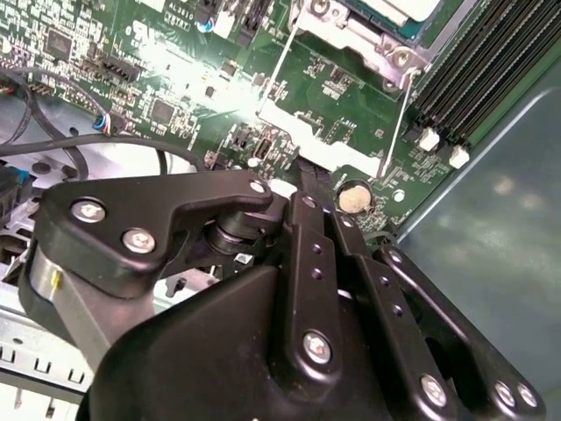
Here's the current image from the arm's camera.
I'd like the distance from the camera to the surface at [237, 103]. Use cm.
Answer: 18.9 centimeters from the camera.
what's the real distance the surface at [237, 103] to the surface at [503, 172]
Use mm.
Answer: 142 millimeters
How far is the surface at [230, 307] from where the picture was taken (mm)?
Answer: Somewhere near 71 millimeters.
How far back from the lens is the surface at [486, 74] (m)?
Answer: Approximately 0.171 meters.
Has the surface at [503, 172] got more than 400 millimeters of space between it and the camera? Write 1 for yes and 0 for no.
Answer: 0
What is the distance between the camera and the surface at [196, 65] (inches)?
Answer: Approximately 7.0 inches.
